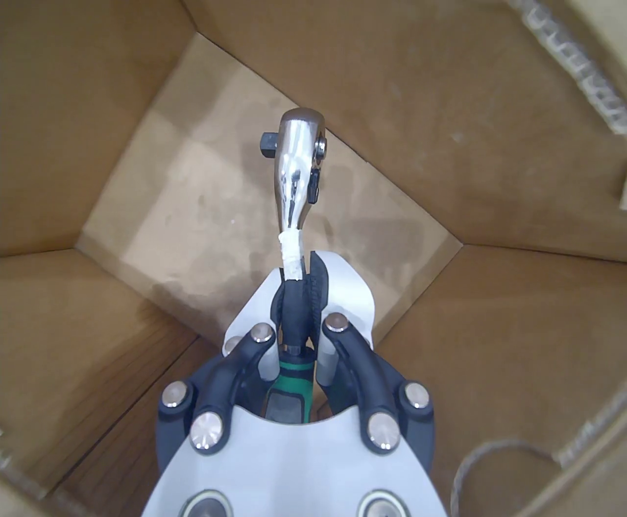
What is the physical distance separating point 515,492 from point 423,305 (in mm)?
136

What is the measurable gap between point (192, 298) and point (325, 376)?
17.7 cm

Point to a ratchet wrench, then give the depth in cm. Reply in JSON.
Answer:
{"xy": [296, 161], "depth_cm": 9.8}

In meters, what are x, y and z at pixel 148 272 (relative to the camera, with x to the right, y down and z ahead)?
(-0.148, 0.014, 0.218)

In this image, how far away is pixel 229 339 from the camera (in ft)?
0.285

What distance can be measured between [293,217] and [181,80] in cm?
18.4

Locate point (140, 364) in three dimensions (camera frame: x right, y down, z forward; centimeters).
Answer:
(-12.8, 8.1, 17.8)

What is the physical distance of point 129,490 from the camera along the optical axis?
0.379 feet

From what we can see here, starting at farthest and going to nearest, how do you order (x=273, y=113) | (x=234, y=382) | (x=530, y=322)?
(x=273, y=113) > (x=530, y=322) > (x=234, y=382)

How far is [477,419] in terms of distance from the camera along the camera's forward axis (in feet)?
0.385

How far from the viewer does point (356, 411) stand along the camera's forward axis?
0.063 metres

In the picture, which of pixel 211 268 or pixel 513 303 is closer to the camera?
pixel 513 303

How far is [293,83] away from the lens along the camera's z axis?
16.7cm

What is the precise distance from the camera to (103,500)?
104 mm

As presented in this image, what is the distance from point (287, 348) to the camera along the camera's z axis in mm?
105

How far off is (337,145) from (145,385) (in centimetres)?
23.7

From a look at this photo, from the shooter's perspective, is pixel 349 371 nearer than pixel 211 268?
Yes

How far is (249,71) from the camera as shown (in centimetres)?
18.6
